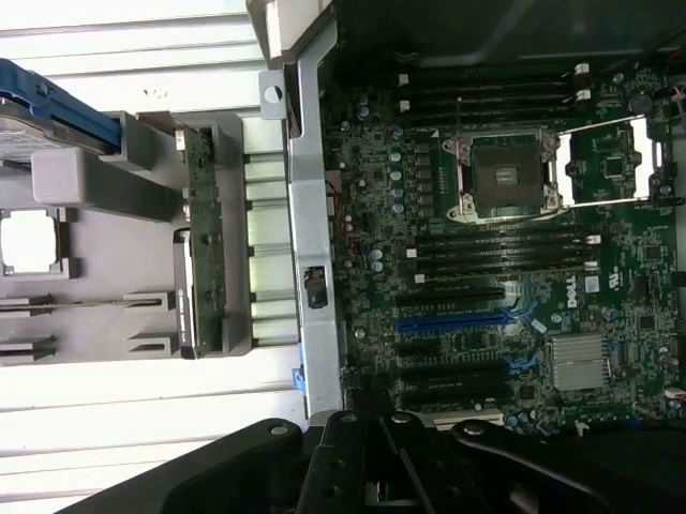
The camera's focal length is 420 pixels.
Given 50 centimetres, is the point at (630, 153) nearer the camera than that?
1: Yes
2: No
1: Yes

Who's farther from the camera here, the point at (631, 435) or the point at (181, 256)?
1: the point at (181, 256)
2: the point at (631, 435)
2: the point at (631, 435)

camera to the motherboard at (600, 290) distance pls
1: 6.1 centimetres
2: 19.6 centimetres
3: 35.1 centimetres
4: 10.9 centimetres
3: 35.1 centimetres

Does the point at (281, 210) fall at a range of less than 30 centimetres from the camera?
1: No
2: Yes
1: No

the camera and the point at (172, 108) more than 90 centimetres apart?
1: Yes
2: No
2: No

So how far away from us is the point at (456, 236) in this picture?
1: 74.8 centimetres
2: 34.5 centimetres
2: 34.5 centimetres

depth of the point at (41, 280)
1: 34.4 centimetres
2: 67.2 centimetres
1: 34.4 centimetres

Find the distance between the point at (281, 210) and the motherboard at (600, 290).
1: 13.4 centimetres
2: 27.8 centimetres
2: 27.8 centimetres

